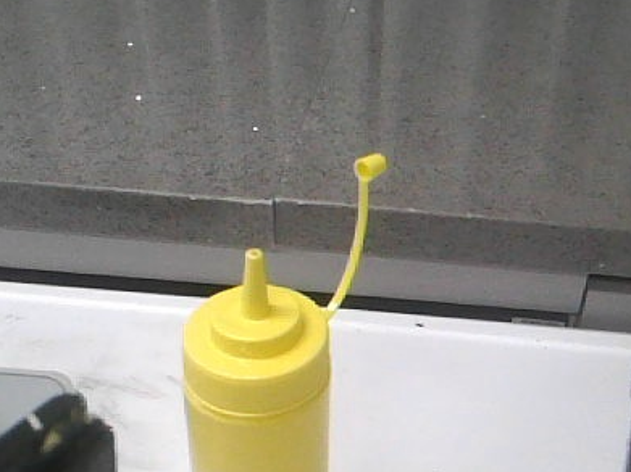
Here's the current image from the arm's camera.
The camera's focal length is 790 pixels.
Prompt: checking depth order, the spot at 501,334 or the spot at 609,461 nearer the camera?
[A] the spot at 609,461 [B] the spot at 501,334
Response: A

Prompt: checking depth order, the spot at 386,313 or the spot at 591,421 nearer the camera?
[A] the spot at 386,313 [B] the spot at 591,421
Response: B

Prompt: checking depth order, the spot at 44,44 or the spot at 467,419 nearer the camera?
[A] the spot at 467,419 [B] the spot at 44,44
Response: A

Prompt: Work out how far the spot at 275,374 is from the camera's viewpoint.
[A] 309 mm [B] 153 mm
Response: A

